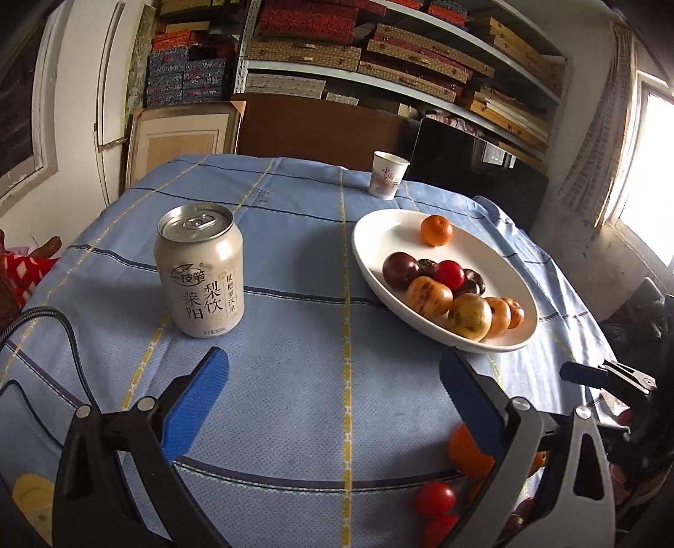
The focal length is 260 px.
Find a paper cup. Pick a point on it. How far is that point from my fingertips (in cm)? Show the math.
Where the fingertips would meet: at (332, 345), depth ≈ 13.1 cm
Paper cup: at (389, 168), depth ≈ 44.7 cm
Ahead = object depth - fingertip depth = 44.7 - 13.1 = 31.6 cm
Right of the fingertips ≈ 10.6 cm
Down from the fingertips ≈ -23.9 cm
Straight-line distance = √(ahead² + right² + down²) = √(31.6² + 10.6² + (-23.9)²) = 41.0 cm
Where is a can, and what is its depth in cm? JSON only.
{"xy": [200, 242], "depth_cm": 13.7}
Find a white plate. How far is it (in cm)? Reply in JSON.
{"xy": [382, 232], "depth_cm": 34.0}
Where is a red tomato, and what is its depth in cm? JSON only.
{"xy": [450, 275], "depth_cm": 23.8}
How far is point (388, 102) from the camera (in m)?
1.115
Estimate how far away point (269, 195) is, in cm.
40.3
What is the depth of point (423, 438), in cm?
15.6
